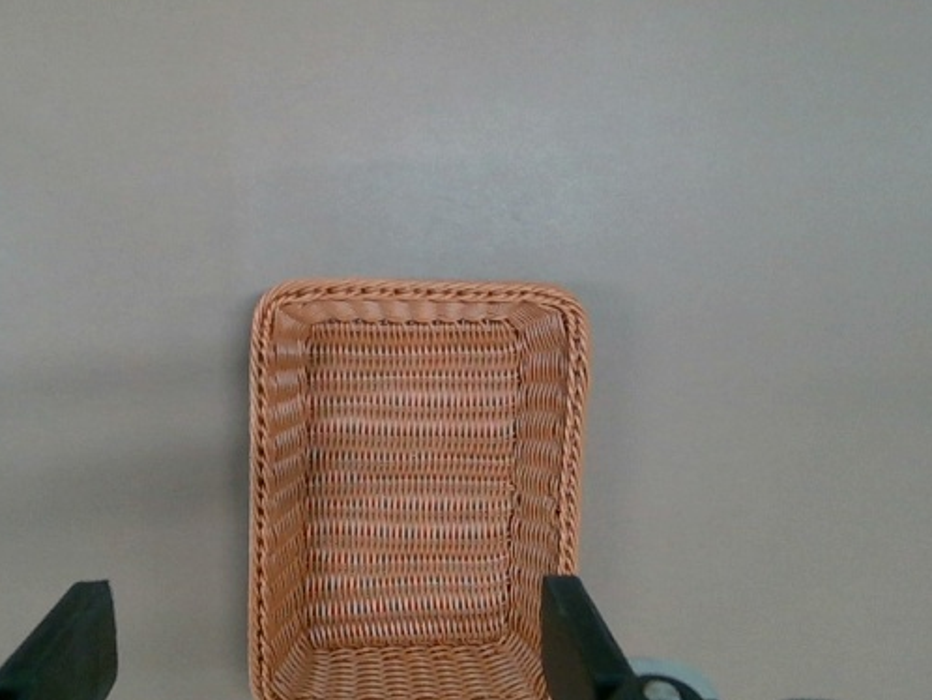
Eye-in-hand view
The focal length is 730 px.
**Question:** 20 cm forward along the gripper axis — would that still leave it short of the basket at (x=420, y=403)?
**Answer:** yes

**Question:** How far left/right must the TCP travel to sit in line with the basket at (x=420, y=403)?
**Answer:** From here, 4.9 cm to the right.

